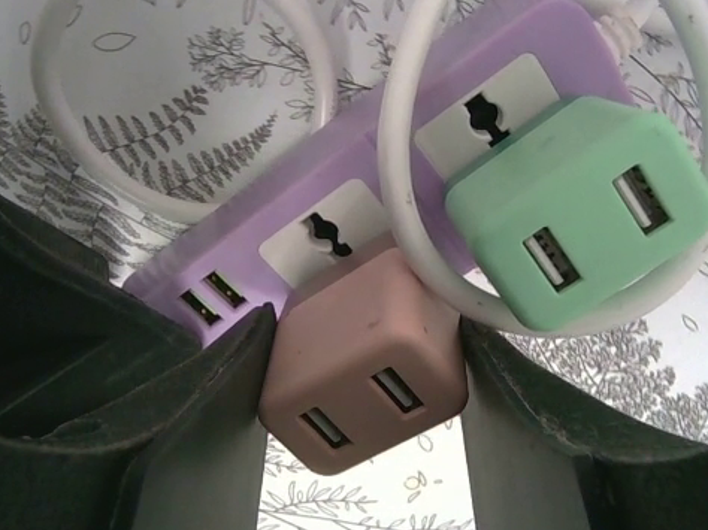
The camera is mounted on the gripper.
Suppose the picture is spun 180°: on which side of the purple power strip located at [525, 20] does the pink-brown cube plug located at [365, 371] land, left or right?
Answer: Right.
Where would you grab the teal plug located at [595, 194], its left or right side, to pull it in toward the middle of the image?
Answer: Left.
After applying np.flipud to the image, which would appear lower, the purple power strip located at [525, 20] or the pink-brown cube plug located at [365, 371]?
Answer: The purple power strip.
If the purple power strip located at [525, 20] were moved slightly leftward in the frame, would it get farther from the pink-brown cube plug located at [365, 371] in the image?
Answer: No.
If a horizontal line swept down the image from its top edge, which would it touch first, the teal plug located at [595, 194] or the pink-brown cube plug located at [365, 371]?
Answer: The teal plug.
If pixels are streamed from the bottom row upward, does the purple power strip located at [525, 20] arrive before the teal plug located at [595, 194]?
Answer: No.
